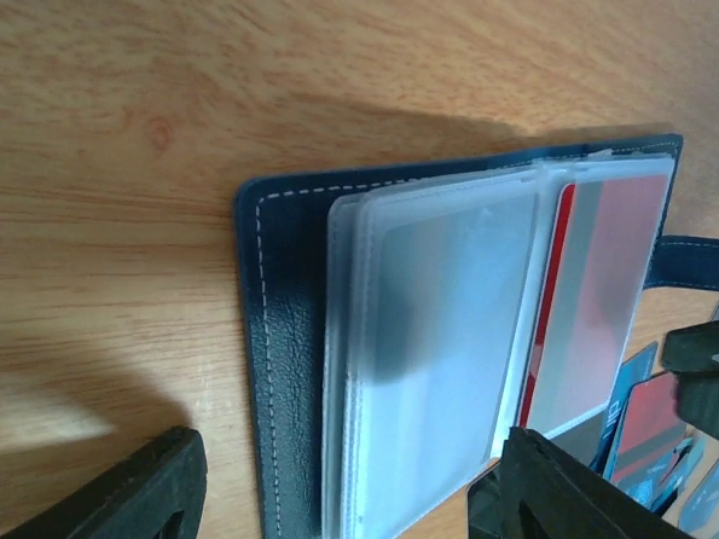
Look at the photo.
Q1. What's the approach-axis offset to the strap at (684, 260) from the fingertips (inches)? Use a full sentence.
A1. The approach depth from the fingertips to the strap at (684, 260) is about 4 in.

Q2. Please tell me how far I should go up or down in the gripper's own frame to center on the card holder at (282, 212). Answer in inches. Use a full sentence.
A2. The gripper's vertical error to the card holder at (282, 212), expressed in its own frame, is 2 in up.

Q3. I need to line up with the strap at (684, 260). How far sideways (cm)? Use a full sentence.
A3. The off-center distance of the strap at (684, 260) from the gripper centerline is 12 cm to the right.

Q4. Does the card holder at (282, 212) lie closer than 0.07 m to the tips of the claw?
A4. yes

